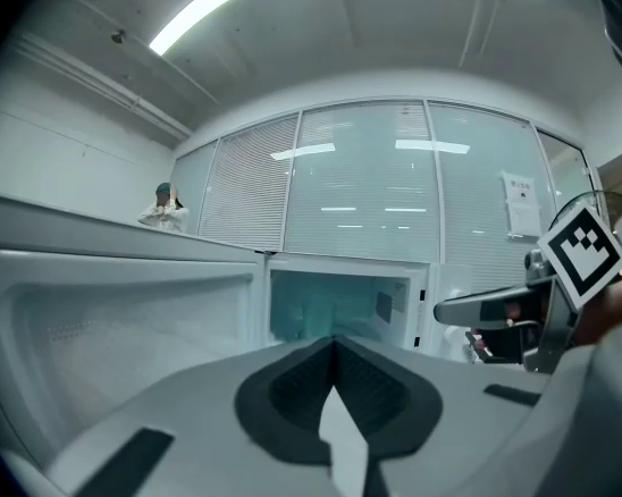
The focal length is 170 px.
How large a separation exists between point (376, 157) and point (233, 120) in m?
1.732

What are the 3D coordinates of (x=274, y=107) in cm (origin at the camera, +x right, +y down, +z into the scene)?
(-41.2, -145.4, 149.1)

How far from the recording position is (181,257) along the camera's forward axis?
13.3 centimetres

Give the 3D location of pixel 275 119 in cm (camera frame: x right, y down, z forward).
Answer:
(-37.4, -125.7, 146.2)

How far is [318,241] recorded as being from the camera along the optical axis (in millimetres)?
1164

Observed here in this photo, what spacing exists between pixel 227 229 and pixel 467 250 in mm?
1853

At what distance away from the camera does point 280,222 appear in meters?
1.288

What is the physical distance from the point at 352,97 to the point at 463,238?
4.752 ft

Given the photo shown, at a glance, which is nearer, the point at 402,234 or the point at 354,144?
the point at 402,234

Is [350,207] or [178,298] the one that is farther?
[350,207]

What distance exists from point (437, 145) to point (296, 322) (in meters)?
1.408

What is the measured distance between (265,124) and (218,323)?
6.305ft

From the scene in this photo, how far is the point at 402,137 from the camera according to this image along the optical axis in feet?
3.358

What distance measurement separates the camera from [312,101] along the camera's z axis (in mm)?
1330

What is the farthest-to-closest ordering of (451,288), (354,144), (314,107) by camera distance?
(314,107)
(354,144)
(451,288)

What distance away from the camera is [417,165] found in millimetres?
970

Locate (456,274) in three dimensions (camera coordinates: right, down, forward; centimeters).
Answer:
(29.0, 5.0, 26.9)

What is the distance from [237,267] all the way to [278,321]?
0.654 feet

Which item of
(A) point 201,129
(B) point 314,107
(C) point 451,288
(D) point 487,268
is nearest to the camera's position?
(C) point 451,288

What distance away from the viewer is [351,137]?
3.822 ft

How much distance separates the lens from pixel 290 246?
4.057 ft

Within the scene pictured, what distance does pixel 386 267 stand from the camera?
0.308 m
